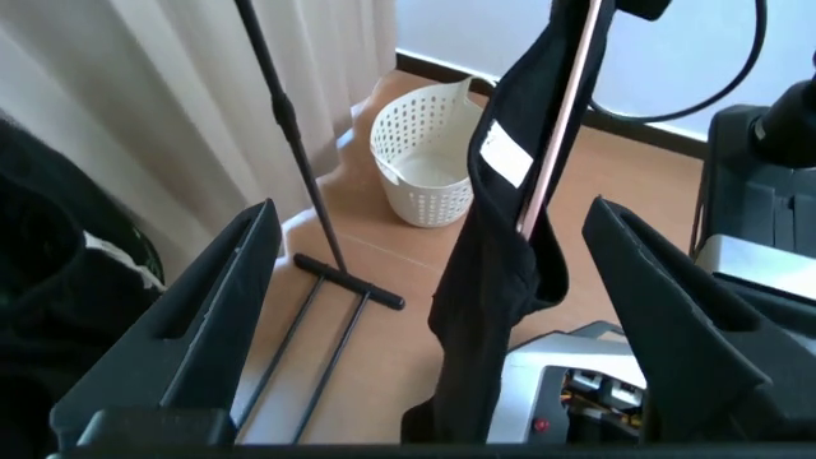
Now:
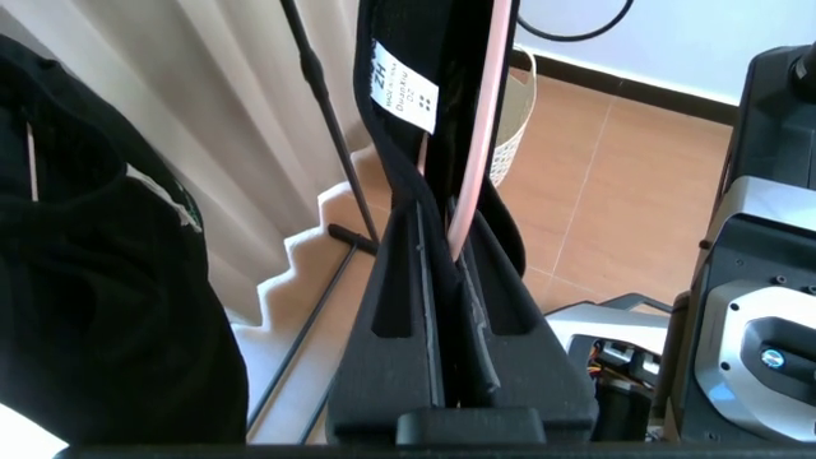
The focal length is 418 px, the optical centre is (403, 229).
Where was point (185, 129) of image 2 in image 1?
[142, 167]
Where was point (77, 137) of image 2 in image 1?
[24, 205]
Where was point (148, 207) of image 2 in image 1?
[108, 275]
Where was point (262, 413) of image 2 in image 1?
hidden
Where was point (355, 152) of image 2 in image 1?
[320, 177]
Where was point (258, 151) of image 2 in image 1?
[221, 185]
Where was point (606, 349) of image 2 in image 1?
[576, 377]
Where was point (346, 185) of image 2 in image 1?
[312, 212]
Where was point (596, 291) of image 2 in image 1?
[562, 316]
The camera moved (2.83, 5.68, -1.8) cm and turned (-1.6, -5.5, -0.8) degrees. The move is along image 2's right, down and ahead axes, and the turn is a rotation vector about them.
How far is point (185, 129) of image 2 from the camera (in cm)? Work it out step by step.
Match in image 1: (142, 167)
Lens distortion: small
Without the rotation = (142, 167) rotated by (1.6, 5.5, 0.8) degrees = (195, 155)
Shift in y = 155 - 129 = 26 px
Pixels from centre = 155 - 229 = -74 px
Depth = (focal length * move down - pixels from centre * move ahead) / shift = (418 * 5.68 - (-74) * (-1.8)) / 26 = (2374.24 - 133.2) / 26 = 2241.04 / 26 = 86.2 cm
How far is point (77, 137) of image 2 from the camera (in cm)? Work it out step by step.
Match in image 1: (24, 205)
Lens distortion: small
Without the rotation = (24, 205) rotated by (1.6, 5.5, 0.8) degrees = (91, 191)
Shift in y = 191 - 137 = 54 px
Pixels from centre = 191 - 229 = -38 px
Depth = (focal length * move down - pixels from centre * move ahead) / shift = (418 * 5.68 - (-38) * (-1.8)) / 54 = (2374.24 - 68.4) / 54 = 2305.84 / 54 = 42.7 cm
